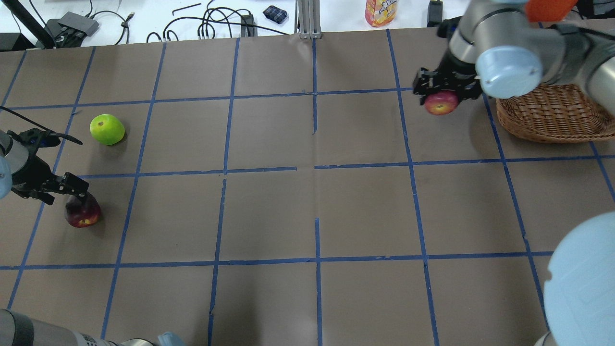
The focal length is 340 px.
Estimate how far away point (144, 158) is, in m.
0.926
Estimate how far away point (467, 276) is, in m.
0.752
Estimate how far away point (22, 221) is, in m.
0.868
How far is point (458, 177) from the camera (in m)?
0.851
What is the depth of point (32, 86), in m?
1.053
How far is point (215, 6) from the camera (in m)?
1.267
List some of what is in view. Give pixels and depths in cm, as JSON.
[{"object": "orange juice bottle", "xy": [377, 13], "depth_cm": 116.6}, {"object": "black allen key", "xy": [194, 5], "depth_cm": 128.4}, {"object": "aluminium frame post", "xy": [309, 10], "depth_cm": 97.6}, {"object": "dark blue small pouch", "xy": [277, 15], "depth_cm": 120.6}]
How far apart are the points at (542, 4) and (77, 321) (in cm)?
153.4
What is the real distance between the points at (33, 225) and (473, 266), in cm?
108.8
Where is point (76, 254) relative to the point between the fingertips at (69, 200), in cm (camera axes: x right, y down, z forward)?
0.9, 13.3, 0.9
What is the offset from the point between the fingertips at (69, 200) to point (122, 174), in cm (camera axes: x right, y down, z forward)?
7.9, -6.3, 9.0
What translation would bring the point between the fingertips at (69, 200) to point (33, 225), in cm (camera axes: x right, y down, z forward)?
-12.5, 6.7, 4.6
